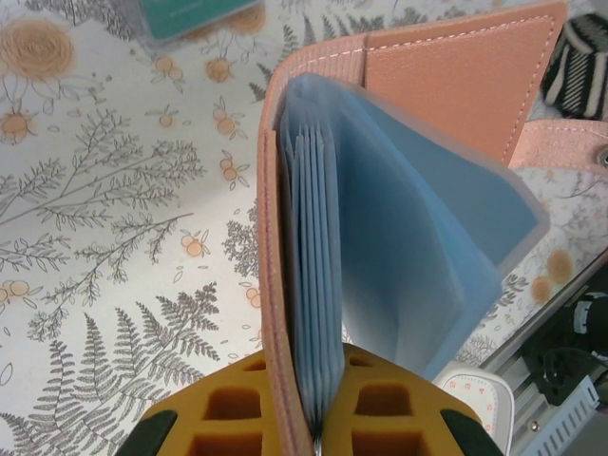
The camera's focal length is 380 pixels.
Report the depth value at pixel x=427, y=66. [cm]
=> ~9.6 cm
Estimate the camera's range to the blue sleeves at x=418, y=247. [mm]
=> ~87 mm
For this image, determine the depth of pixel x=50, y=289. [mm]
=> ~230 mm
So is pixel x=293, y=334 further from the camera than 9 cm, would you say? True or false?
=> false
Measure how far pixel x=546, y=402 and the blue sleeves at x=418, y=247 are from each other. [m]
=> ~0.401 m
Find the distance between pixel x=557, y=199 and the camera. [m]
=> ~0.416 m
